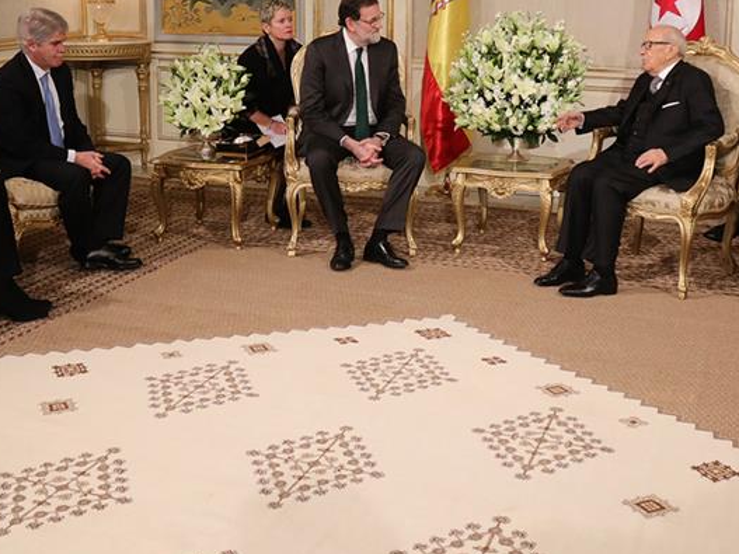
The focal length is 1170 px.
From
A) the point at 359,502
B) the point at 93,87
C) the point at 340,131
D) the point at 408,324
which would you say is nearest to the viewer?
the point at 359,502

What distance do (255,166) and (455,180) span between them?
1.28 metres

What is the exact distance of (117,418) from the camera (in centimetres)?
473

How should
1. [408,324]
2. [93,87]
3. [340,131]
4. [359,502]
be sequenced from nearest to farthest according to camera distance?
[359,502] → [408,324] → [340,131] → [93,87]

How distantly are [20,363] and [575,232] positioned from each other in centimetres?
305

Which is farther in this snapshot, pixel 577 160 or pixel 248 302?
pixel 577 160

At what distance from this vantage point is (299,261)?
23.3 feet

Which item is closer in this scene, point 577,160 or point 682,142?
point 682,142

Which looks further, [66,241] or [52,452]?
[66,241]

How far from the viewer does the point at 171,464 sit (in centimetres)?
432

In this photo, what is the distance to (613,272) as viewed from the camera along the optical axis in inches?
253

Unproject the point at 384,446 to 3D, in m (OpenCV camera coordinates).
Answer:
(0.06, 0.64, 4.47)

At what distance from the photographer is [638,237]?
7.28 m

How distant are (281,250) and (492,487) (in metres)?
3.49

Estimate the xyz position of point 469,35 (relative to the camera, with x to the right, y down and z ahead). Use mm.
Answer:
(721, -1744, 8333)

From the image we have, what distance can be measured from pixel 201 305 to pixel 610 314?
215 centimetres

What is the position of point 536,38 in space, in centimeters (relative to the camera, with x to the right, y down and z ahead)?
(98, -140, 677)

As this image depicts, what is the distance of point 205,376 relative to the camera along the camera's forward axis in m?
5.20

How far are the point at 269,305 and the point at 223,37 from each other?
3.63 metres

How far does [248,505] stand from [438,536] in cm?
66

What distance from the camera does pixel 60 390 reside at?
16.5 feet

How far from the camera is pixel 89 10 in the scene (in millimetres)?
9393

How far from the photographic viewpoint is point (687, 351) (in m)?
5.54
